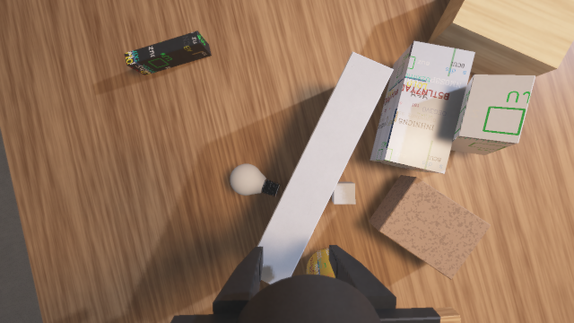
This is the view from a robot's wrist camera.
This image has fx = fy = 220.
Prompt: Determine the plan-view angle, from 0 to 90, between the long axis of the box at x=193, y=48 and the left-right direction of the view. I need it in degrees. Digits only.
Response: 14

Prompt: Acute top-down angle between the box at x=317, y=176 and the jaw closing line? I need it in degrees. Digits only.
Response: 63

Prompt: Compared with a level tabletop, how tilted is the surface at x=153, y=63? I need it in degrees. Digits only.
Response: 90

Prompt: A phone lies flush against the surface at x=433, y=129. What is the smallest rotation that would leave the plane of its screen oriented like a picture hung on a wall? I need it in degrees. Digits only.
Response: 90

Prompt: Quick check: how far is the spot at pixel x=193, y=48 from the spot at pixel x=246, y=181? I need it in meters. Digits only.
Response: 0.159

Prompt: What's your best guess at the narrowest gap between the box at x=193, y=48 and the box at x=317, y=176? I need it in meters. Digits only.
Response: 0.152

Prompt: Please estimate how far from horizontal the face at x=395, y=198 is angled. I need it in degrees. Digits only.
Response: 89

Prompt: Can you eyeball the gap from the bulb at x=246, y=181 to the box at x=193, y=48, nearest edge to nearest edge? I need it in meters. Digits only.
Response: 0.137

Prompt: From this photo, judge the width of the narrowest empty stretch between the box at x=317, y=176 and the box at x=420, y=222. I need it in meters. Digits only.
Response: 0.062

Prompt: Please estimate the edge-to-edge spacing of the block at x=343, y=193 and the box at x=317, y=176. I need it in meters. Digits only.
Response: 0.006

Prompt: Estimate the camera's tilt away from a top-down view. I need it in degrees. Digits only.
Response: 5

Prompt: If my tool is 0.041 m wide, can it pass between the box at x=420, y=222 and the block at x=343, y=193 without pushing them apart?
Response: no

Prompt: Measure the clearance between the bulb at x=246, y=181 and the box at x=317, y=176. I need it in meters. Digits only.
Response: 0.007

